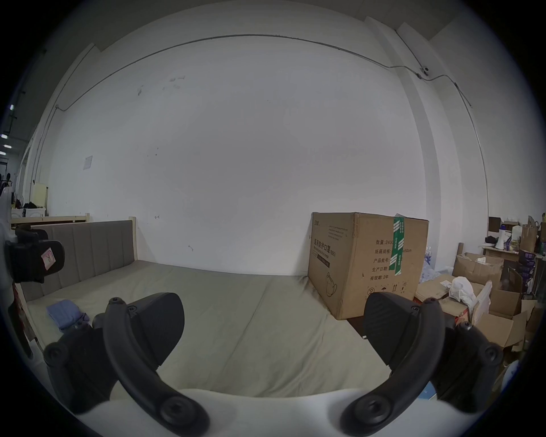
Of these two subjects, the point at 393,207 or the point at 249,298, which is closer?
the point at 249,298

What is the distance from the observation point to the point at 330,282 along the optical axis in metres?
0.757

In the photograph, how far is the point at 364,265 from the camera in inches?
23.60

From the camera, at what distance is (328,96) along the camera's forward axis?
1.160m

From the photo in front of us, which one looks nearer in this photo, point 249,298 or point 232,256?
point 249,298

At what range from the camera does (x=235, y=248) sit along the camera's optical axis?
3.827 feet

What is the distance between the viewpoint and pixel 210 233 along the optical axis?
1.152 metres

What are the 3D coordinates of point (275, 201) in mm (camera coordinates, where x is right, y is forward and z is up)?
(16, 1176, 130)

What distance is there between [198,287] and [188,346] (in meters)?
0.487

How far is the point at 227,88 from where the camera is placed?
44.01 inches

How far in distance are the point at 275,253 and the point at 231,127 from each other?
1053mm

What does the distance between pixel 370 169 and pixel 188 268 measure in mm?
1725

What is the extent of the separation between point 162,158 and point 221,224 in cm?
79.1

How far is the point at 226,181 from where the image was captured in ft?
3.772

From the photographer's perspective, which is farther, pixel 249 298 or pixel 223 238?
pixel 223 238

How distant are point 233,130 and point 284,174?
54.3cm

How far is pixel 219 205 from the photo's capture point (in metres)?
1.152

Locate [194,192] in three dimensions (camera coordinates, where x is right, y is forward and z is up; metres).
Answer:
(-0.604, 1.135, 0.204)

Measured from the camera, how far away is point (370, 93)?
1.166 metres

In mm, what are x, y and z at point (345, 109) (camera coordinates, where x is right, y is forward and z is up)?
(665, 1171, 1010)

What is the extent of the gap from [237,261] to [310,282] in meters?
0.552
